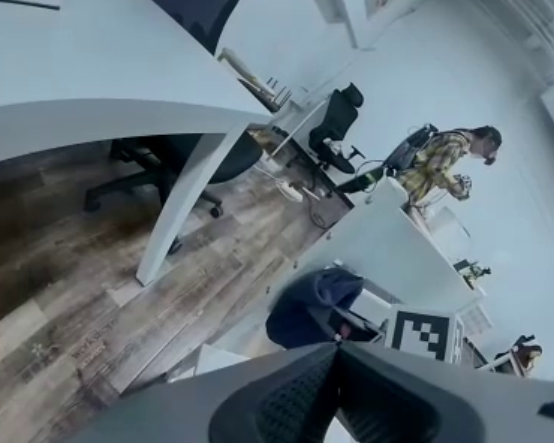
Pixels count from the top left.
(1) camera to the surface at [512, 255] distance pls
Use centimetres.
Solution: 199.2cm
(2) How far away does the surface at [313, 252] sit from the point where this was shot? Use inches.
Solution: 10.9in
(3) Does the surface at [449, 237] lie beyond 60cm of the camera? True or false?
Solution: true
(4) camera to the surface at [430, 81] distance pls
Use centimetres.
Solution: 200.6cm
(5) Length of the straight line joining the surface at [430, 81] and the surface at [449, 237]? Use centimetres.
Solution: 206.4cm
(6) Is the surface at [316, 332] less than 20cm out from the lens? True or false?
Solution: false
